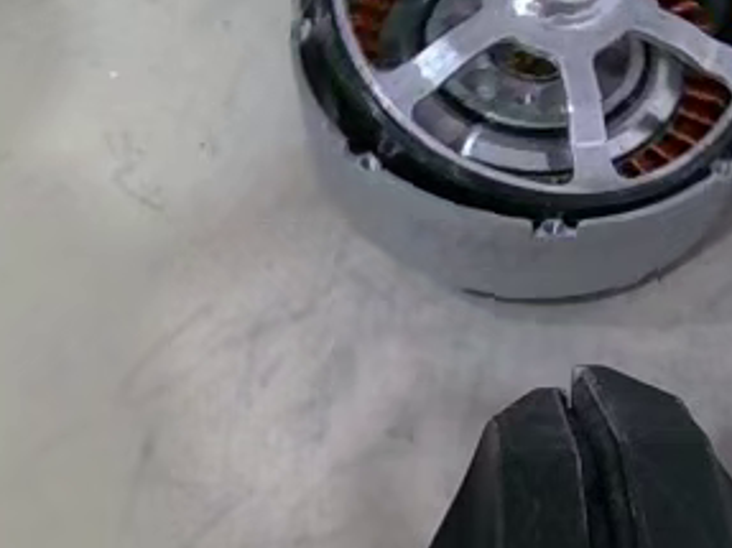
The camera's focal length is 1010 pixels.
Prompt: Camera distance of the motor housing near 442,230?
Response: 18.0 centimeters

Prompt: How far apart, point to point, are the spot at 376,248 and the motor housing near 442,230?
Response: 2.8 centimeters

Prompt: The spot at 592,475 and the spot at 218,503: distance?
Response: 11.6 centimeters

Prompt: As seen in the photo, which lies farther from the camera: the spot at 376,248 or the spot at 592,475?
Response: the spot at 376,248

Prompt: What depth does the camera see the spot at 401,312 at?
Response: 19.5 centimeters

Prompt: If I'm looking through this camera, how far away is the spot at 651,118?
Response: 17.7 centimeters

